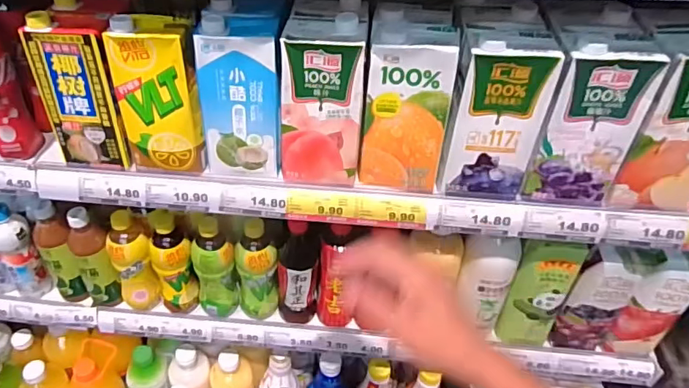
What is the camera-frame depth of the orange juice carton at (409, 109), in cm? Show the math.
Opposite edges: (419, 6), (401, 191)
Real size across the view ≈ 21.9 cm
Apparent size = √((419 − 401)² + (191 − 6)²) = 186 px
Focal length ≈ 510 px
Depth = focal length × real size ÷ apparent size = 510 × 21.9 ÷ 186 = 60.0 cm
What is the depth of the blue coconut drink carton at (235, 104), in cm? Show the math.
Opposite edges: (235, 14), (238, 176)
Real size across the view ≈ 19.7 cm
Apparent size = √((238 − 235)² + (176 − 14)²) = 162 px
Depth = focal length × real size ÷ apparent size = 510 × 19.7 ÷ 162 = 62.0 cm
